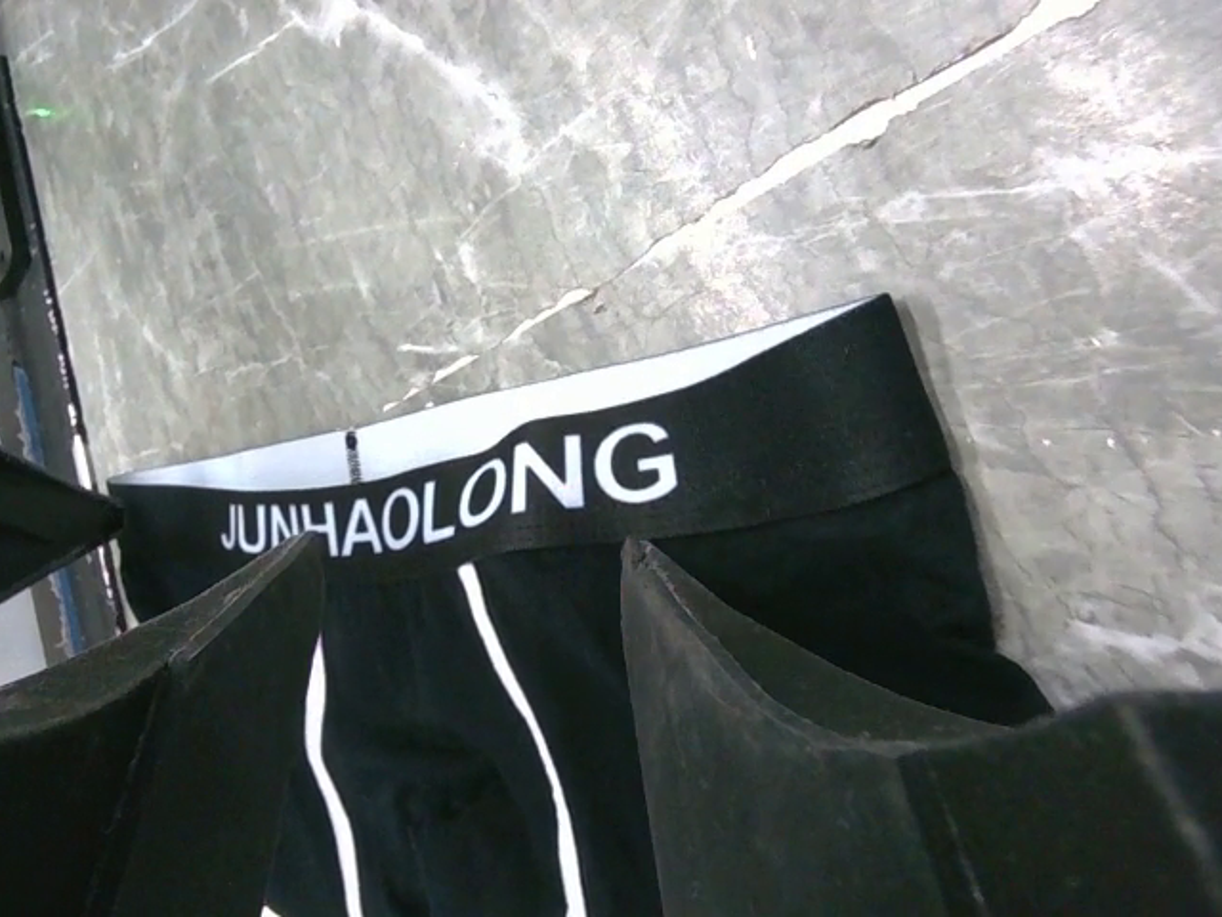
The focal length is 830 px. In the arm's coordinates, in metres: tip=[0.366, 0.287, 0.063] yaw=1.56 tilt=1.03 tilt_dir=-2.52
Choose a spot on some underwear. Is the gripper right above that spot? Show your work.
Underwear: pixel (749, 449)
Going straight down, the gripper lands at: (603, 528)
Error right in the image ≈ 0.032 m
Error up in the image ≈ 0.018 m
Image right, in the arm's axes = (cos(yaw), sin(yaw)) = (cos(1.56), sin(1.56)) = (0.011, 1.000)
Image up, in the arm's axes = (-sin(yaw), cos(yaw)) = (-1.000, 0.011)
Move = error right × image right + error up × image up = 0.032 × (0.011, 1.000) + 0.018 × (-1.000, 0.011) = (-0.018, 0.032) m
New position = tip + move = (0.366, 0.287) + (-0.018, 0.032) = (0.348, 0.319) m
Length of the move = √((-0.018)² + 0.032²) = 0.037 m
Lined up (within 0.02 m)? 0.037 ≥ 0.02, so no
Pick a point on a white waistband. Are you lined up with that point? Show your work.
White waistband: pixel (440, 434)
Going straight down, the gripper lands at: (603, 528)
Error right in the image ≈ -0.060 m
Error up in the image ≈ 0.016 m
Image right, in the arm's axes = (cos(yaw), sin(yaw)) = (cos(1.56), sin(1.56)) = (0.011, 1.000)
Image up, in the arm's axes = (-sin(yaw), cos(yaw)) = (-1.000, 0.011)
Move = error right × image right + error up × image up = -0.060 × (0.011, 1.000) + 0.016 × (-1.000, 0.011) = (-0.017, -0.060) m
New position = tip + move = (0.366, 0.287) + (-0.017, -0.060) = (0.349, 0.227) m
Length of the move = √((-0.017)² + (-0.060)²) = 0.062 m
Lined up (within 0.02 m)? 0.062 ≥ 0.02, so no
